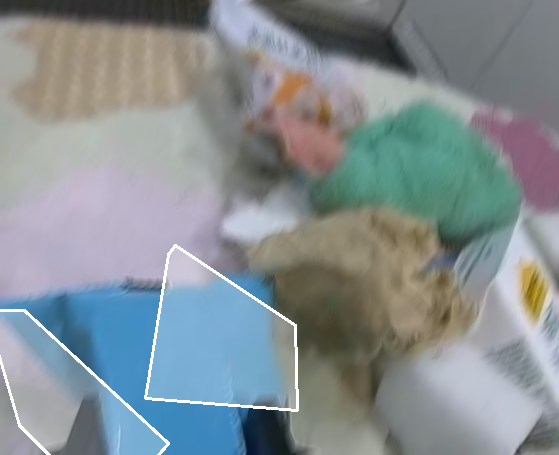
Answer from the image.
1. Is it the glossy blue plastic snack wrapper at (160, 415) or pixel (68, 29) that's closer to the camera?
The glossy blue plastic snack wrapper at (160, 415)
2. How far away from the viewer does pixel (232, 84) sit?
27.9 centimeters
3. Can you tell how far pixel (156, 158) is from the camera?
22.7 centimeters
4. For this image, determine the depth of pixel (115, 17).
114.5 centimeters
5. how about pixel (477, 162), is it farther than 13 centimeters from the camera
Yes
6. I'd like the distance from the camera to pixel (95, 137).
22.3 centimeters
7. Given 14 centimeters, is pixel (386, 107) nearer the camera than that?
No
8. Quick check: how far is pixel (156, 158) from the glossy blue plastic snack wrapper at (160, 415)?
15.3 centimeters
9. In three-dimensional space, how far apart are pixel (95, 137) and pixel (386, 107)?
18.9 centimeters
